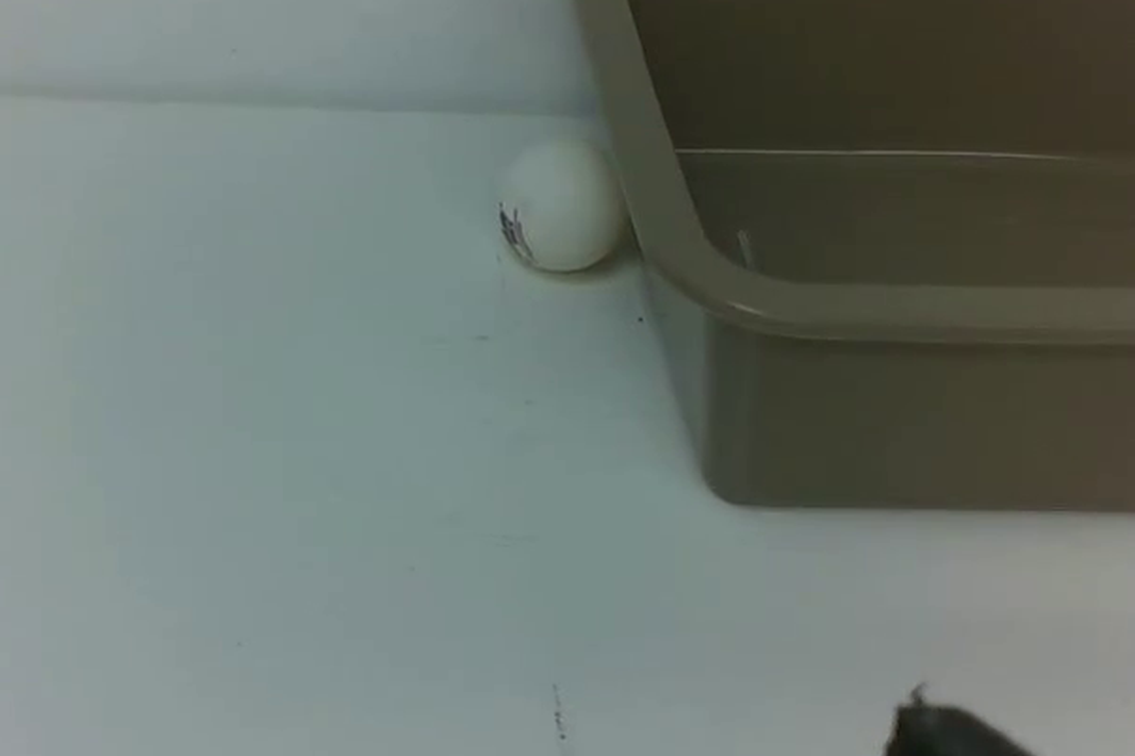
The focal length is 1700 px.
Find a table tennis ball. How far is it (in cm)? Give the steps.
Position in the image: (562, 204)
Edge pixels: (538, 144), (579, 268)
Size in pixels = √((579 − 538)² + (268 − 144)²) = 131 px
Real size ≈ 3.9 cm
Depth = focal length × real size ÷ size in pixels = 1700 × 3.9 ÷ 131 = 50.6 cm
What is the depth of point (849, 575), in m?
0.437
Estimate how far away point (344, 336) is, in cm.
49.7
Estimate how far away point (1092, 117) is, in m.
0.582
